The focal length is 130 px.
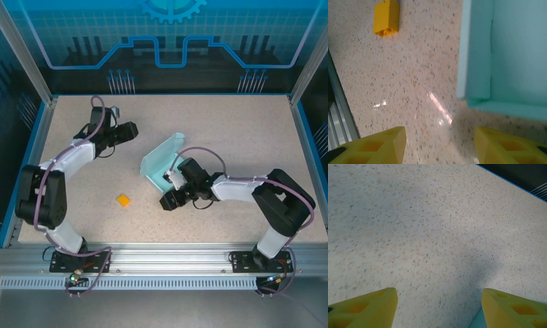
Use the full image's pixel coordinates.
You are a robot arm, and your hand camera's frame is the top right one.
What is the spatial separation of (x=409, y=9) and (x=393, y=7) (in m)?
0.02

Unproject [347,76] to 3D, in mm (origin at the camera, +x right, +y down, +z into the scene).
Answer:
(-156, -12, 230)

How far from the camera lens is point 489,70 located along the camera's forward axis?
0.10 metres

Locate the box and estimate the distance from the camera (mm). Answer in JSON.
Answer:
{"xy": [506, 51], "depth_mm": 99}

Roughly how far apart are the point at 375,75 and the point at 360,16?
11.5 cm

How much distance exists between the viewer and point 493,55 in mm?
103

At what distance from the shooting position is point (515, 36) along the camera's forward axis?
97 millimetres

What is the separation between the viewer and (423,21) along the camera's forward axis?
5.76 inches

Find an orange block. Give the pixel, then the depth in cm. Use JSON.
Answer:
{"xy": [386, 17], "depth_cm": 15.9}

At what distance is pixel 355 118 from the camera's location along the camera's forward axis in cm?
20.5

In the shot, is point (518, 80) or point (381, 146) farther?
point (518, 80)

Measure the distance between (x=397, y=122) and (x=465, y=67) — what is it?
11.6cm

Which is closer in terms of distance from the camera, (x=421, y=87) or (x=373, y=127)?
(x=421, y=87)

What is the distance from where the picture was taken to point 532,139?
0.09m

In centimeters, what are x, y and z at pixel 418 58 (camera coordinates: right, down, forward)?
(-2.1, -2.7, 14.5)

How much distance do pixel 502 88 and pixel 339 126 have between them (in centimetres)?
26.6

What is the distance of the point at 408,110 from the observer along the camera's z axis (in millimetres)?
147

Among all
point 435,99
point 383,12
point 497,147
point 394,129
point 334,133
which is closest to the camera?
point 497,147

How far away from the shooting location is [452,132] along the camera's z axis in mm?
117
